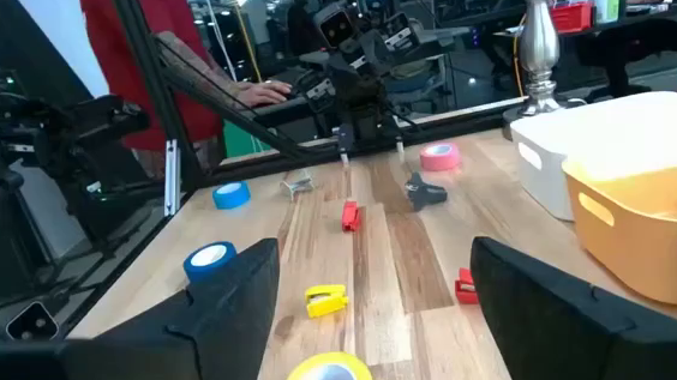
Between the surface at 191,267 and the surface at 161,92, the one that lies farther from the camera is the surface at 161,92.
The surface at 593,13 is farther from the camera than the surface at 561,197 by 168.7 cm.
From the lens, the surface at 137,294 is about 47.2 cm away.
